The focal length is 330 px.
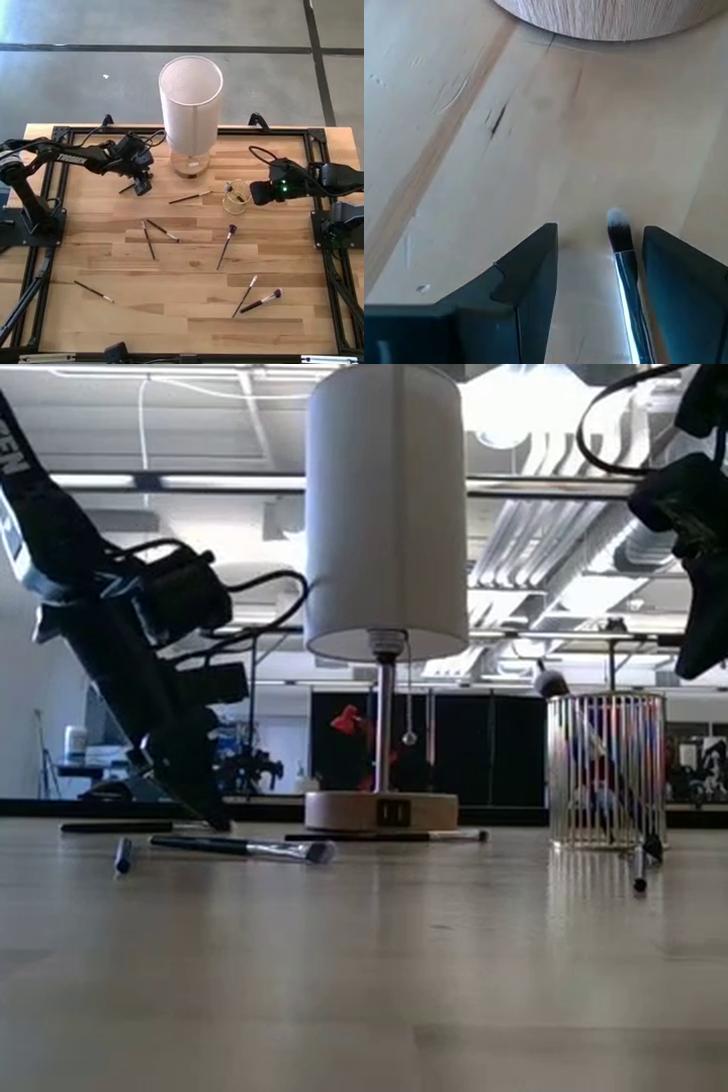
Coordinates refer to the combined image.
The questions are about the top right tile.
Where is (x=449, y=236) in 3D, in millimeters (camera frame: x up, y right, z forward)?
(-19, -34, 120)

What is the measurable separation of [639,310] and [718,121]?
7.5 cm

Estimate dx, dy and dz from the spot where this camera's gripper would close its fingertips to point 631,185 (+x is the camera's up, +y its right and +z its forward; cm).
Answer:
(1.9, 1.0, 0.8)

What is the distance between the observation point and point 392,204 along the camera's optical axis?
0.413 feet

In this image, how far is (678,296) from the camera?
3.00 inches

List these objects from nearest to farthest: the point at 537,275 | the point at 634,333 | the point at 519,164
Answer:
the point at 537,275
the point at 634,333
the point at 519,164

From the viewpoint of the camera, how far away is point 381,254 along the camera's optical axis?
0.122 meters

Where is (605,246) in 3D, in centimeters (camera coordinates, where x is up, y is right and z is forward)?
(-2.2, 2.1, 11.2)

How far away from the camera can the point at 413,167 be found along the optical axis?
12.9 cm

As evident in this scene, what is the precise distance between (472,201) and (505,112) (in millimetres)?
36

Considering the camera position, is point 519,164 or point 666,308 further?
point 519,164

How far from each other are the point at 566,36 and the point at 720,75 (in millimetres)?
63

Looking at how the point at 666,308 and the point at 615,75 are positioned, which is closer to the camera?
the point at 666,308

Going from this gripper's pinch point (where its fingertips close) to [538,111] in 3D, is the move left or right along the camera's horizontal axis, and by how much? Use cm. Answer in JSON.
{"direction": "left", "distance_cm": 2.3}

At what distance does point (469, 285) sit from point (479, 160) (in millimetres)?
68

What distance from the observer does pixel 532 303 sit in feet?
0.216

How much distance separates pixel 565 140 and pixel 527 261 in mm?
59

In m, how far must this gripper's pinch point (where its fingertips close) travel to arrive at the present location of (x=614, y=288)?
0.016

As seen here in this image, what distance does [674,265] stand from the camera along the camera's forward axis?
0.078 metres

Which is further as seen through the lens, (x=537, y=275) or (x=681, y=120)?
(x=681, y=120)

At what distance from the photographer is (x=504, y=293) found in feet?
0.201

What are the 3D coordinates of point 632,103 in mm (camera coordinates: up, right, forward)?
(30, 33, 123)

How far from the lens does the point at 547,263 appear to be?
0.081 meters

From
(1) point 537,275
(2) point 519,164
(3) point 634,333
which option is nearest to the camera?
(1) point 537,275

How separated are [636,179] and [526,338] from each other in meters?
0.072

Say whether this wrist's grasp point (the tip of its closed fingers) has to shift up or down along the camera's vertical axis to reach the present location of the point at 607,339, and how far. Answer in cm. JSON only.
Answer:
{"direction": "down", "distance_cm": 3.1}

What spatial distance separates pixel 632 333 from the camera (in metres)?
0.102
